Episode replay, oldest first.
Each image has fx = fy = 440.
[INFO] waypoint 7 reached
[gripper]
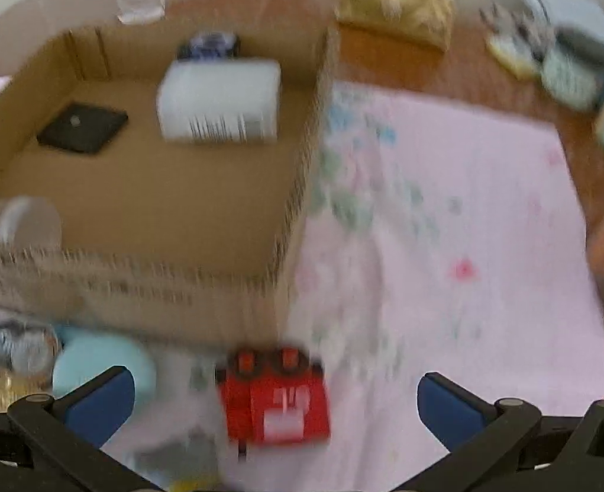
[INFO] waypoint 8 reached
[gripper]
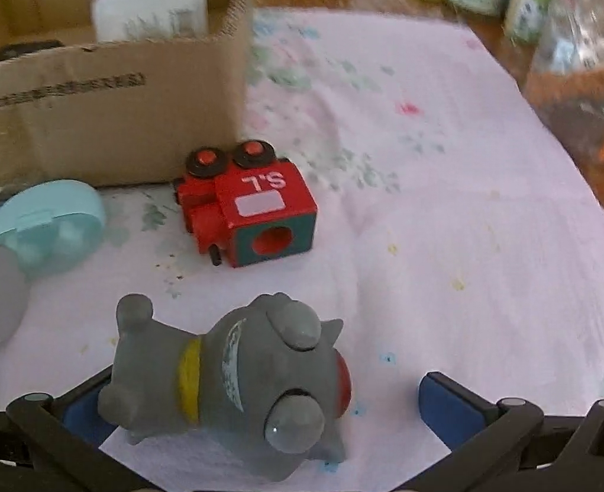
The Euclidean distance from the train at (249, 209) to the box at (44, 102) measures 101 millimeters.
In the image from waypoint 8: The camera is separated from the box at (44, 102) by 158 millimeters.
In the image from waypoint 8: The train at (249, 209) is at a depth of 165 millimeters.
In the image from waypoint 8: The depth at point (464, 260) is 190 millimeters.
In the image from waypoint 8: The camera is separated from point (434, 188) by 221 millimeters.
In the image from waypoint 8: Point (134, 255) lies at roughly 180 millimeters from the camera.
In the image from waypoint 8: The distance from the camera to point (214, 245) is 168 millimeters.
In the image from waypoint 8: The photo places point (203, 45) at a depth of 152 millimeters.
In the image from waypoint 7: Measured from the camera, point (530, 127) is 368 millimeters away.
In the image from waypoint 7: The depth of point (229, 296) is 172 millimeters.
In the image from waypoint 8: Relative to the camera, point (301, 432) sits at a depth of 97 millimeters.
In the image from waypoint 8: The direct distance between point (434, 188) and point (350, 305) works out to 88 millimeters.
